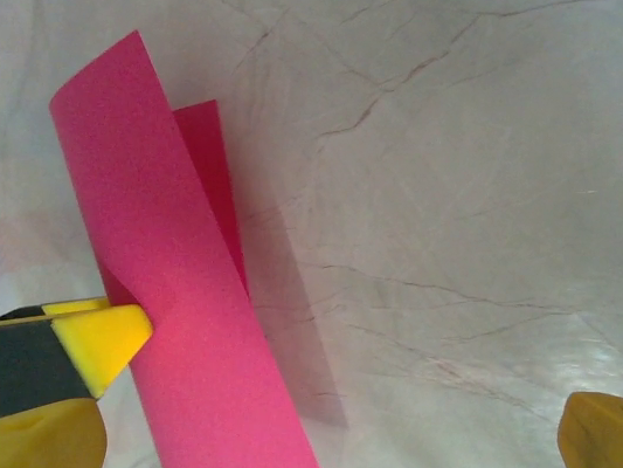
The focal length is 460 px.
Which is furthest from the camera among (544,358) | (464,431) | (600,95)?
(464,431)

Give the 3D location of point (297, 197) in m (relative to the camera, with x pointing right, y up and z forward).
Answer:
(-0.005, 0.015, 0.185)

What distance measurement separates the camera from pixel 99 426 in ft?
0.31

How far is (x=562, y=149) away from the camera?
0.12m

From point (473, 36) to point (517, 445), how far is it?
128 mm

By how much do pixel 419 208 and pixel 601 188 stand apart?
53 mm

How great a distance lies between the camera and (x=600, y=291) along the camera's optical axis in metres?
0.12

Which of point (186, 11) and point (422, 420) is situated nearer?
point (422, 420)

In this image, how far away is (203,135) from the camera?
0.700ft

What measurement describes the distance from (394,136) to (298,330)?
0.10 meters

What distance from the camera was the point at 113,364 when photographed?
181 millimetres

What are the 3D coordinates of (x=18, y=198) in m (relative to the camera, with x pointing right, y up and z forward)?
(-0.247, 0.030, 0.390)

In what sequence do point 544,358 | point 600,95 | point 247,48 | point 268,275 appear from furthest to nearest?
1. point 268,275
2. point 247,48
3. point 544,358
4. point 600,95

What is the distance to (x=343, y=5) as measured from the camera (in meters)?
0.15

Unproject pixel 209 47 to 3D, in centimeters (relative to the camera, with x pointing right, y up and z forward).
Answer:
(-4.3, 7.9, 19.9)

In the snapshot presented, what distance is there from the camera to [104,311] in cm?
18.7

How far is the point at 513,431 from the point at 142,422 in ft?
0.91

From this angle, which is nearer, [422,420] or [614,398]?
[614,398]

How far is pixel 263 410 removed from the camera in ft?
0.60

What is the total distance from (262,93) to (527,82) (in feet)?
0.33

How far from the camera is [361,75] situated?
0.506ft

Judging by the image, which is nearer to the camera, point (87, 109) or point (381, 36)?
point (381, 36)

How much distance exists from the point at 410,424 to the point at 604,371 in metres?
0.07
